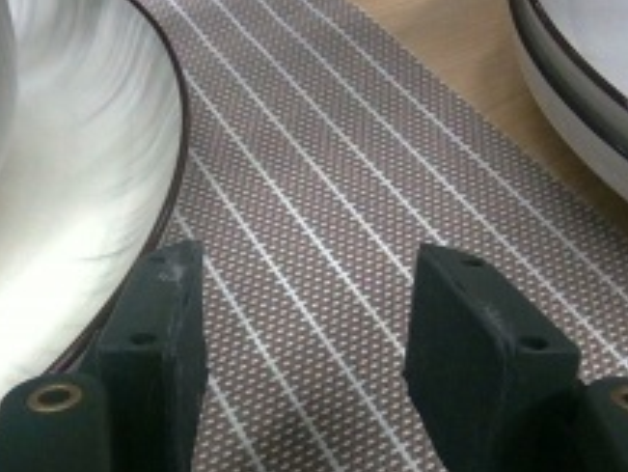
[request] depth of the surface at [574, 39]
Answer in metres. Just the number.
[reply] 0.176
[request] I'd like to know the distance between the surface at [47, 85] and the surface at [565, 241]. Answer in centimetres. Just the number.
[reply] 14.2
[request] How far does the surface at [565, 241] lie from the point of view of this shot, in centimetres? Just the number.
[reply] 15.5
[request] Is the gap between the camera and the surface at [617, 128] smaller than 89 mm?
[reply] no
